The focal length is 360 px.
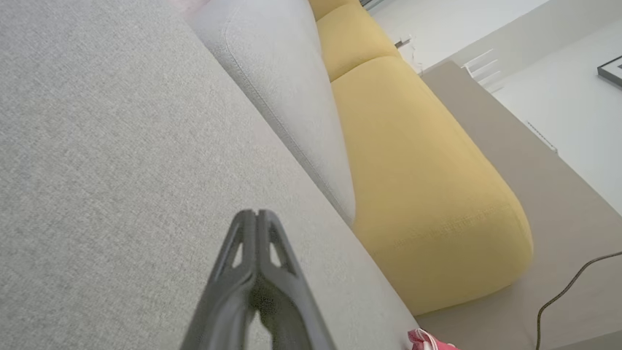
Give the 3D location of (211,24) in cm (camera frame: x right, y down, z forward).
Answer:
(-19.3, -29.6, 66.5)

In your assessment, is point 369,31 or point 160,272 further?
point 369,31

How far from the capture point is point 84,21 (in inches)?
9.02

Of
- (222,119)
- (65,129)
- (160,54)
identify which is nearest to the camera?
(65,129)

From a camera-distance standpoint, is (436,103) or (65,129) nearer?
(65,129)

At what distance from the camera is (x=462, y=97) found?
159.9cm

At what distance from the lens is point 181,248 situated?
219 mm

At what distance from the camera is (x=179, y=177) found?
24.6 cm

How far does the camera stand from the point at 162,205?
0.721 feet

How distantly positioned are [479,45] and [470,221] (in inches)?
51.04

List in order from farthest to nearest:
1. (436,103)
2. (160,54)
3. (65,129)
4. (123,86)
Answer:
(436,103), (160,54), (123,86), (65,129)

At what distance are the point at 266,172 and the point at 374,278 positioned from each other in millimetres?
281

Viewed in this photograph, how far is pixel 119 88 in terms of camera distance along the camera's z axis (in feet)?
0.754

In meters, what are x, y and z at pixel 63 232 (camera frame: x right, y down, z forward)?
(-0.120, 0.029, 0.156)

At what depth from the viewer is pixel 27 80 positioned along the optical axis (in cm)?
16.9

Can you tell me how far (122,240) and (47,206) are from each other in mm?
43

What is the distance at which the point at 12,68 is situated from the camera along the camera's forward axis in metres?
0.163

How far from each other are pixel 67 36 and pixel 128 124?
2.78 inches

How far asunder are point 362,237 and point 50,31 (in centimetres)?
78.3

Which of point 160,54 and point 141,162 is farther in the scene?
point 160,54

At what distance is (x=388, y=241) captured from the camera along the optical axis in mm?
863

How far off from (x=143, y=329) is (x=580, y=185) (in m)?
1.195

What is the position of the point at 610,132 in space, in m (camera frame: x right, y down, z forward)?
(1.066, -0.154, 1.411)
